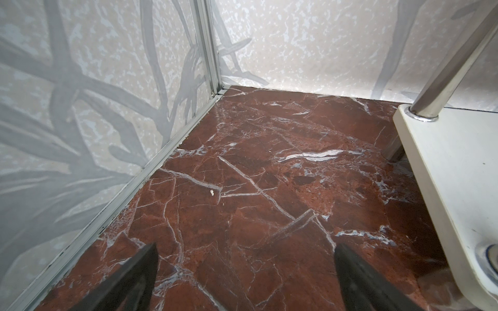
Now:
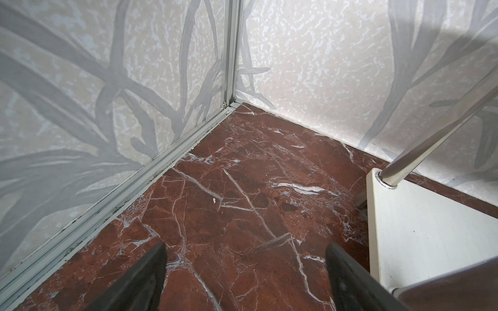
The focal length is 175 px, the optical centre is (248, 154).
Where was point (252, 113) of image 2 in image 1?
[243, 93]
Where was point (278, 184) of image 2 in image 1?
[285, 158]
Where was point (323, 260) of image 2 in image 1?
[362, 234]
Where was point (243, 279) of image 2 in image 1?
[262, 279]
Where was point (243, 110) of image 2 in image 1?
[233, 92]
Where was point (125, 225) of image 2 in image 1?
[109, 244]
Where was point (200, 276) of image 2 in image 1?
[205, 287]
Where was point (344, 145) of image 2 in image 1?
[354, 99]
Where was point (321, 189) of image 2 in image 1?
[339, 151]
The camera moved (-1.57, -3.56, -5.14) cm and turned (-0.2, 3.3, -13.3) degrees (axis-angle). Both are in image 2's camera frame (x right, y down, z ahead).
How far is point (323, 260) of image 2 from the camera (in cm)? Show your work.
In image 1: (362, 234)
Lens distortion: small, but non-square pixels can throw off triangulation
Depth by eye ≈ 23.9 cm
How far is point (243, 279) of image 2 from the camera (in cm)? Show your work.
In image 1: (262, 279)
Lens distortion: small, but non-square pixels can throw off triangulation
Depth by eye ≈ 21.1 cm
